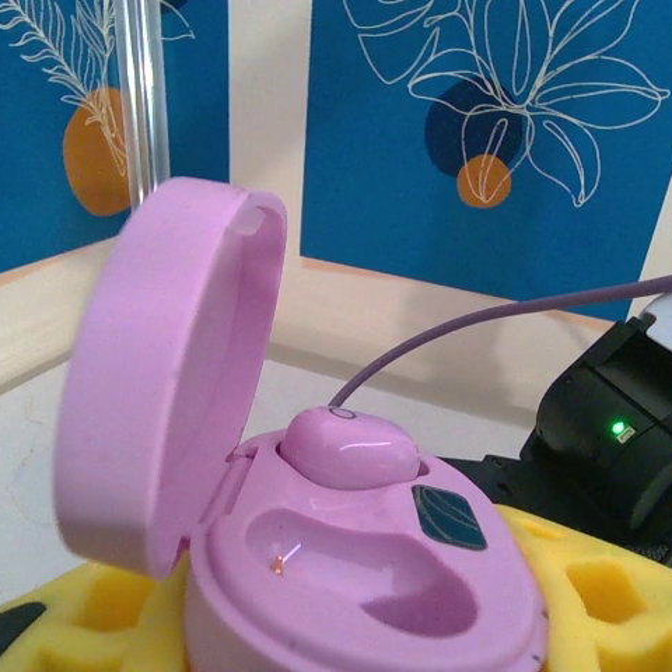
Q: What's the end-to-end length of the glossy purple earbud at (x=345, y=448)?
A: 0.020m
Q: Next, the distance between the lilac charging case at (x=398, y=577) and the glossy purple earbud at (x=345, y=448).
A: 0.020m
